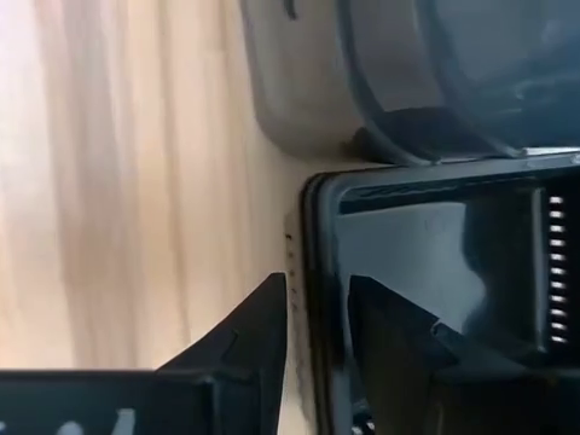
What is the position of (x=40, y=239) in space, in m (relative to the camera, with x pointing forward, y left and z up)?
(0.169, 0.109, -0.010)

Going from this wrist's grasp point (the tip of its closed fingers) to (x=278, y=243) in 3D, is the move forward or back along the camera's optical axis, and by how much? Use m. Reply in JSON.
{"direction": "forward", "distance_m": 0.101}

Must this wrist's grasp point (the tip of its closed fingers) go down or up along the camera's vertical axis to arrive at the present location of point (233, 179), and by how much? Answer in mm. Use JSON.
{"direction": "up", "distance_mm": 39}

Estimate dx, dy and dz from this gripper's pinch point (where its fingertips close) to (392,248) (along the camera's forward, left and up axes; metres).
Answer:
(0.091, -0.042, 0.004)

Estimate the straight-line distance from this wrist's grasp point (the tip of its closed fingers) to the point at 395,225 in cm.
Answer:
10.2

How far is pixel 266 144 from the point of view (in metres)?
0.20

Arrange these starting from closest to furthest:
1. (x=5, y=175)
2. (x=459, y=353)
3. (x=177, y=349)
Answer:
(x=459, y=353) < (x=5, y=175) < (x=177, y=349)

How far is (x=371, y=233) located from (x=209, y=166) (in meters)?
0.09

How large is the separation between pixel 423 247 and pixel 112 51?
179 millimetres

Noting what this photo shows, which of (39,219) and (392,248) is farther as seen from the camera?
(392,248)

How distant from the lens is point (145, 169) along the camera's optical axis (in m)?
0.18

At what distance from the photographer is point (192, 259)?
7.66 inches

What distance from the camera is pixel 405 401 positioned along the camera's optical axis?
0.230ft

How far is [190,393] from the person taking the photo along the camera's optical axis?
34mm

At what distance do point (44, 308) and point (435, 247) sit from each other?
0.19 metres

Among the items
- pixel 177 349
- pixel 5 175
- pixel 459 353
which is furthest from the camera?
pixel 177 349

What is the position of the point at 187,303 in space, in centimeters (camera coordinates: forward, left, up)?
(19.5, 5.1, -4.3)

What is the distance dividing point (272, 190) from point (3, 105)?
0.408 ft

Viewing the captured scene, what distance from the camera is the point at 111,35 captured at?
0.17 metres

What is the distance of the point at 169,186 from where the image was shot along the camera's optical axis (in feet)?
0.62

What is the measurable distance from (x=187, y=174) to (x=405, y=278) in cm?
12.3

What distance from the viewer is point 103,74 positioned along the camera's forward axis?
175 mm

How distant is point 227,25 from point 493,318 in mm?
219

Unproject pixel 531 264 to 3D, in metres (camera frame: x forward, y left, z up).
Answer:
(0.241, -0.148, -0.029)

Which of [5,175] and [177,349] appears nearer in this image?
[5,175]

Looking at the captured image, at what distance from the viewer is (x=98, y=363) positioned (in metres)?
0.18
